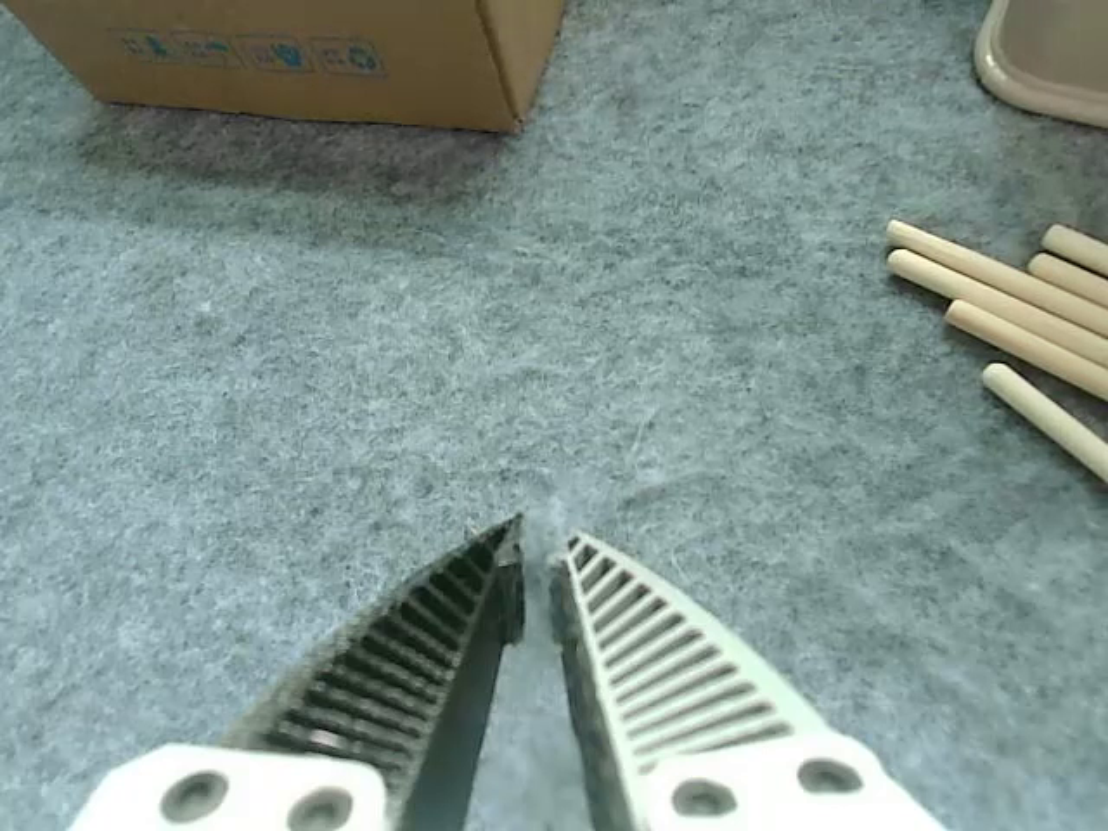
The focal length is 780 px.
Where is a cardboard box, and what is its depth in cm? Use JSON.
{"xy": [405, 61], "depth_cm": 19.5}
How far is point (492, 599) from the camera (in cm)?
11.6
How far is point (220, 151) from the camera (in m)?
0.228
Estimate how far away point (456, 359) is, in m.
0.186
